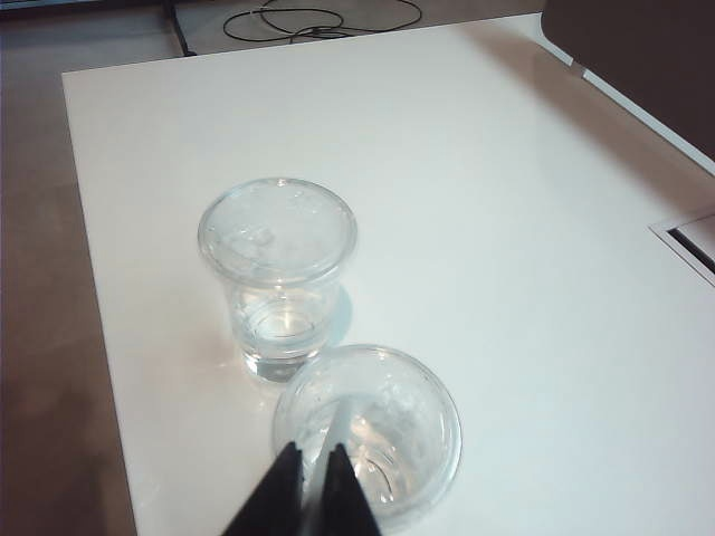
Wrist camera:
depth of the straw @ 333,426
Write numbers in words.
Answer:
twenty-six centimetres
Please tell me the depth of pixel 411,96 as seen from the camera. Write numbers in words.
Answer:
seventy-one centimetres
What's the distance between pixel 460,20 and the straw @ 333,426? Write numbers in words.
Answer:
two hundred seventy-two centimetres
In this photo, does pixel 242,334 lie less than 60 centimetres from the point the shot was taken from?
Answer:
yes
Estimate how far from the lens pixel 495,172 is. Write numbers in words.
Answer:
sixty-one centimetres
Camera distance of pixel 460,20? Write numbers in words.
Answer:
two hundred fifty-eight centimetres
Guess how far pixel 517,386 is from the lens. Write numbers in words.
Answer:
forty-two centimetres
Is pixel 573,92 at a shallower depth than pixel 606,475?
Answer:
no
